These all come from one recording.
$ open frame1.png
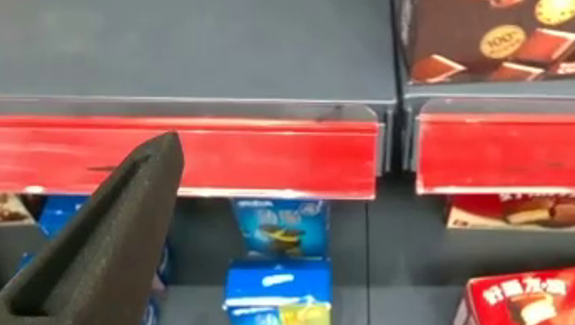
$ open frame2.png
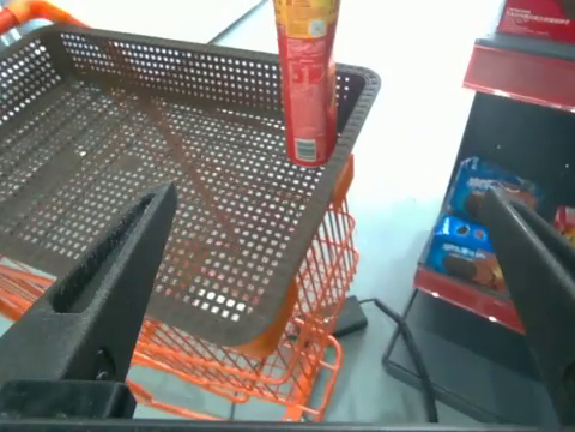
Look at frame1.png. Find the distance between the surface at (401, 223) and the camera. 673 mm
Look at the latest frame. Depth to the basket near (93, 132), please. 568 mm
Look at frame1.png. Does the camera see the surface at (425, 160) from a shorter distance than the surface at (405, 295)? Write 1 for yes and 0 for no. 1
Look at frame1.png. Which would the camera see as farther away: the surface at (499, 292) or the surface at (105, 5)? the surface at (499, 292)
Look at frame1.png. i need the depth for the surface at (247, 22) 312 mm
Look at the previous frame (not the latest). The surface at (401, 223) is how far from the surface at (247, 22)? 426 mm
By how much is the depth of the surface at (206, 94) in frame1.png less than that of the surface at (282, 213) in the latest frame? 172 mm
